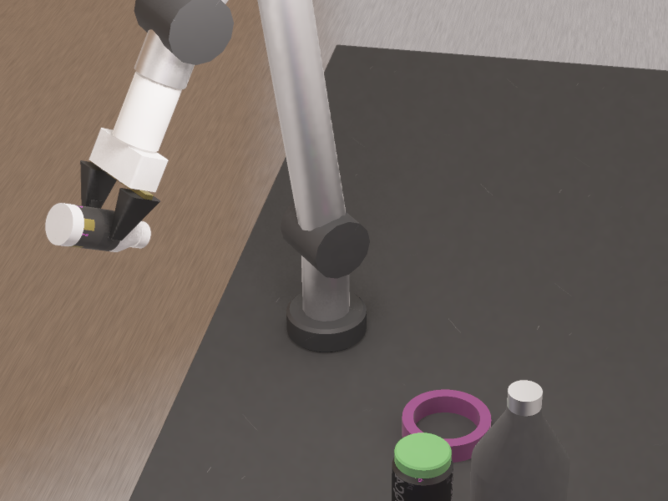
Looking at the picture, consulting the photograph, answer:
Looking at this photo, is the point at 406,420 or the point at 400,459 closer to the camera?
the point at 400,459

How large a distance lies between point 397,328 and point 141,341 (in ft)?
3.754

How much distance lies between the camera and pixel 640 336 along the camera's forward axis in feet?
6.443

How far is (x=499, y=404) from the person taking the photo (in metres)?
1.857

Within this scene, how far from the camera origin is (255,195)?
136.92 inches

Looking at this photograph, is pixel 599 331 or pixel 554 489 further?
pixel 599 331

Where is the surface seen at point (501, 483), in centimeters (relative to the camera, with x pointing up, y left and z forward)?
(-20.4, -14.7, 139.1)

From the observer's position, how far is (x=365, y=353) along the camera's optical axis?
1943 mm

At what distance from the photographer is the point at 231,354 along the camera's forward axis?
1.945m

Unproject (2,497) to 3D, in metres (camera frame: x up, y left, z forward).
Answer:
(-0.415, 0.559, 2.674)

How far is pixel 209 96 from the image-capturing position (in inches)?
152.33

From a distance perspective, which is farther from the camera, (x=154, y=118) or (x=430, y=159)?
(x=430, y=159)

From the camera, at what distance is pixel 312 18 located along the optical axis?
5.628 ft

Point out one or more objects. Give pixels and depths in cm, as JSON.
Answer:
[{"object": "jar", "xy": [422, 469], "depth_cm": 161.0}, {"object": "bottle", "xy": [90, 229], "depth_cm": 168.5}]

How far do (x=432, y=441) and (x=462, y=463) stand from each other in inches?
5.49

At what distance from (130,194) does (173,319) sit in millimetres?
1439

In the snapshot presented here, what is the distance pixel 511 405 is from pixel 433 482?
267 mm

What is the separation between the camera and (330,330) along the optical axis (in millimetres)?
1926
